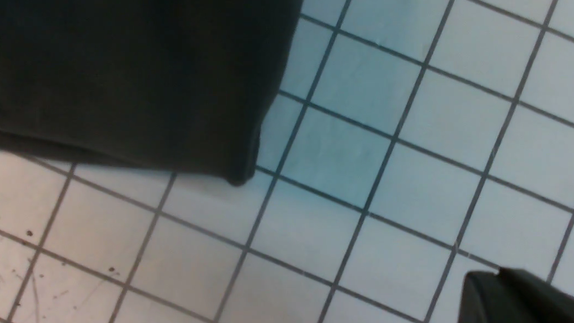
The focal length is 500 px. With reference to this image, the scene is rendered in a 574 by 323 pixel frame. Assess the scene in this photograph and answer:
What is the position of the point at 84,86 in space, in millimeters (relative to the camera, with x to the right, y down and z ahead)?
(-86, -32, 220)

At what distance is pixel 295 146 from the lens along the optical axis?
0.247 metres

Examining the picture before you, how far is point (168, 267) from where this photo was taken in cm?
24.8

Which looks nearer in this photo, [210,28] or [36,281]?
[210,28]

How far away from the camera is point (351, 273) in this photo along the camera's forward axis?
0.790 feet

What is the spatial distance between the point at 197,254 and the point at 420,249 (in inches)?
4.33

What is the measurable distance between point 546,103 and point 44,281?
262 millimetres

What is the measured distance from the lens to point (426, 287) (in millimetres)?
237

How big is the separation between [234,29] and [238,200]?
8.3 centimetres

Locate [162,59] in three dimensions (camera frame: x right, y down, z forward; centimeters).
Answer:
(-5.3, -4.3, 21.7)

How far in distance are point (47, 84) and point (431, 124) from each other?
17.5 centimetres

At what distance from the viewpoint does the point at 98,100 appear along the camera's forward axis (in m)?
0.222

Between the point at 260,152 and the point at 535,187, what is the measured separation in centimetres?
13.6

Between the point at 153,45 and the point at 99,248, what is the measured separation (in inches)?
4.15

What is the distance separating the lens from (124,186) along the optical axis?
0.252 metres

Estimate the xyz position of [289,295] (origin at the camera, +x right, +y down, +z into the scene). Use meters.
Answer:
(0.001, 0.066, 0.243)

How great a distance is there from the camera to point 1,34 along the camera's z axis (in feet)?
0.711

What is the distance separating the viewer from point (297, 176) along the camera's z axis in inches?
9.69

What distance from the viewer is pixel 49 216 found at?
0.255m
